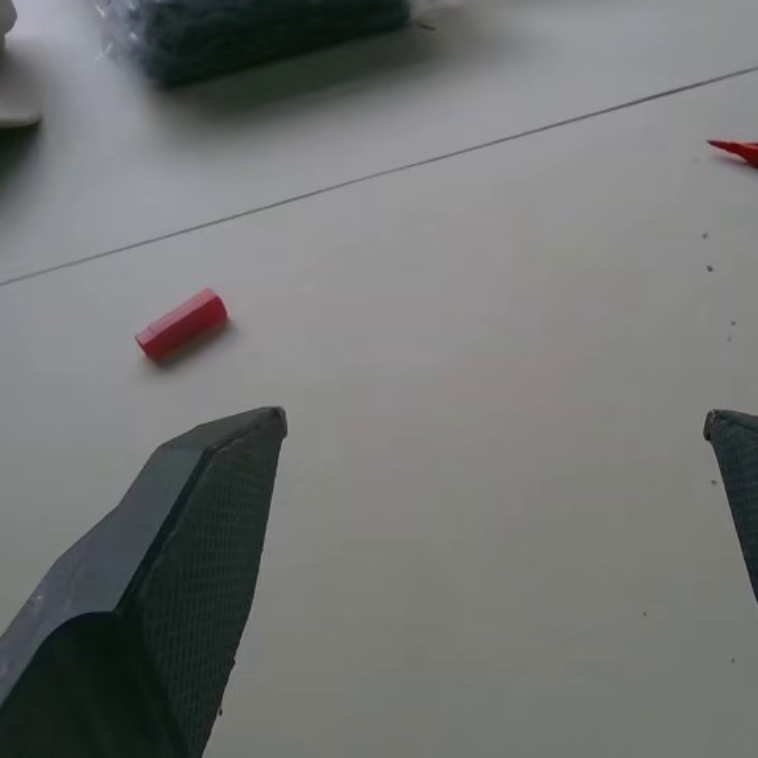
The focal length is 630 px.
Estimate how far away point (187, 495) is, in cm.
6.7
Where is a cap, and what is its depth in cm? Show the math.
Position in the image: (182, 322)
Edge pixels: (145, 353), (223, 302)
Size in the image = √((223 - 145)² + (353 - 302)²) = 93 px
Real size ≈ 3.3 cm
Depth = focal length × real size / size in the image = 630 × 3.3 / 93 = 22.4 cm
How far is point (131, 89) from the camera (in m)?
0.336
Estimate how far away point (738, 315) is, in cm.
23.5
